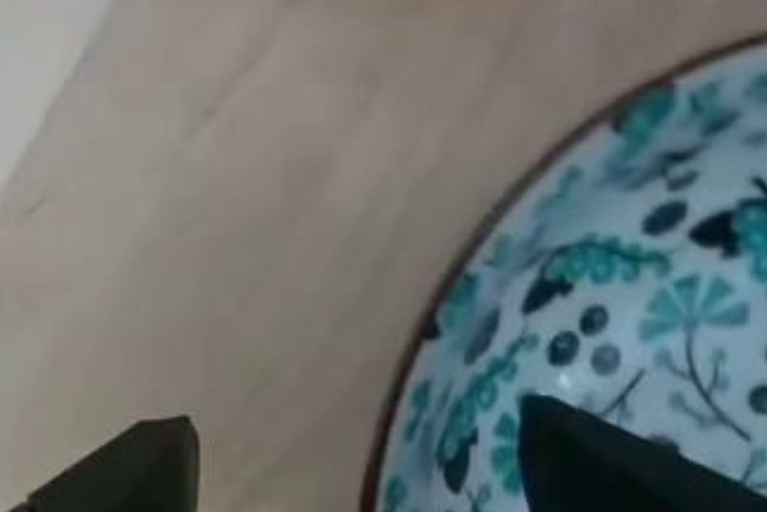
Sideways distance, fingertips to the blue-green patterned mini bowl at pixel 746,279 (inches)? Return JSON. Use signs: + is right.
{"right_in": 2.6}
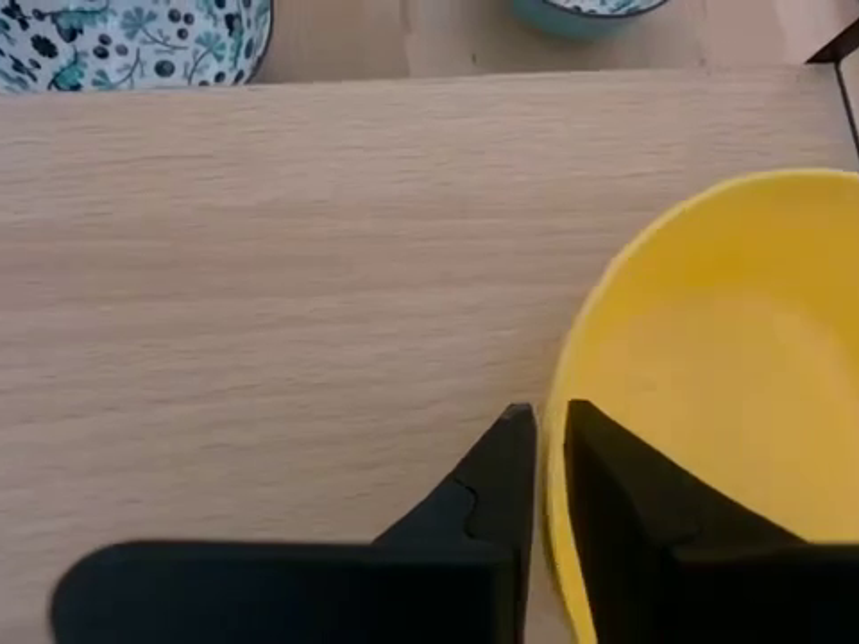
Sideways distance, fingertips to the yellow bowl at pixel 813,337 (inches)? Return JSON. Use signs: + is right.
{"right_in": 2.7}
